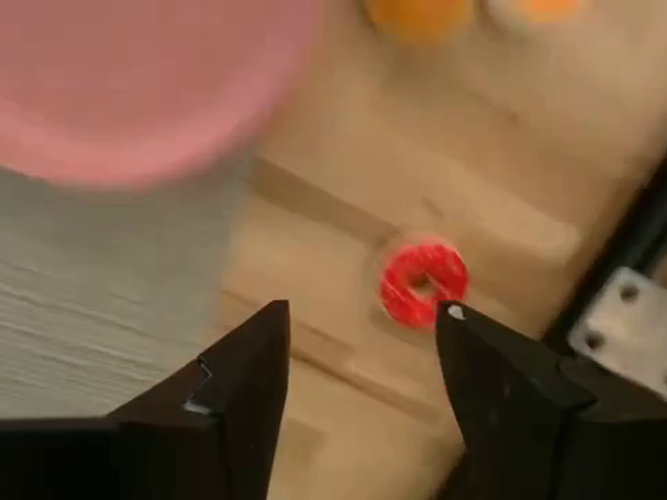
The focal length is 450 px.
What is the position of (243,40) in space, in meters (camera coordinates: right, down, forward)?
(-0.037, -0.086, 0.184)

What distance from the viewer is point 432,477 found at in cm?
28.3

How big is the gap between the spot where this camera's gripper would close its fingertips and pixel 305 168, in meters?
0.130

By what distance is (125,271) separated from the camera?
232 mm

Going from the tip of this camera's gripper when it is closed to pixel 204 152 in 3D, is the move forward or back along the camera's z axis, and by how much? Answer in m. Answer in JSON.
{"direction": "forward", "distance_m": 0.088}

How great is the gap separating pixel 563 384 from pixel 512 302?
0.197 metres

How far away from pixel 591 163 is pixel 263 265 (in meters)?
0.177

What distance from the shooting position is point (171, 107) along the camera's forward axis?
0.631ft

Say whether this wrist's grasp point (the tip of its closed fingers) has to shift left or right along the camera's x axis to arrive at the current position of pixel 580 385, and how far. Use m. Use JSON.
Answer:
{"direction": "right", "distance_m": 0.026}

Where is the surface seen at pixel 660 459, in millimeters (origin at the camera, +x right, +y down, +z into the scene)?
(34, 21, 46)

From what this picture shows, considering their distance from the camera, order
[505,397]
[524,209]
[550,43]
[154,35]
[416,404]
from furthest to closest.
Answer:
[416,404], [524,209], [550,43], [154,35], [505,397]

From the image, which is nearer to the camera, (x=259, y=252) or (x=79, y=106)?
(x=79, y=106)

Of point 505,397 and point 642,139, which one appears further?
point 642,139

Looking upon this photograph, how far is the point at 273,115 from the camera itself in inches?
8.50

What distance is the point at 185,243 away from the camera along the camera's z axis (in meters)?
0.230

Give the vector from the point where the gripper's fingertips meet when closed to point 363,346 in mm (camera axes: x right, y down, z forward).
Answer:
(7, 36, 145)

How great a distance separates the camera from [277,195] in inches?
8.91

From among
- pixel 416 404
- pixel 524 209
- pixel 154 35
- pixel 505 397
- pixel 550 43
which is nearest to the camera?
pixel 505 397

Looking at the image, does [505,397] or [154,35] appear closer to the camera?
[505,397]

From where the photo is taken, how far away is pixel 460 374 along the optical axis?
0.093 m

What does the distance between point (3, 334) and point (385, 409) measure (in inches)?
8.44

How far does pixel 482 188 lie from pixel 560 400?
18.3 centimetres

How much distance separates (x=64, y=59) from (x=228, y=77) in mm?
74

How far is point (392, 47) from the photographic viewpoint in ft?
0.688

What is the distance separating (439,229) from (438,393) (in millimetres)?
99

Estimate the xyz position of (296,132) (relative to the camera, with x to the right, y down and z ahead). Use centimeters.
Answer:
(-1.8, -5.7, 21.8)

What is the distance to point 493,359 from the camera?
79mm
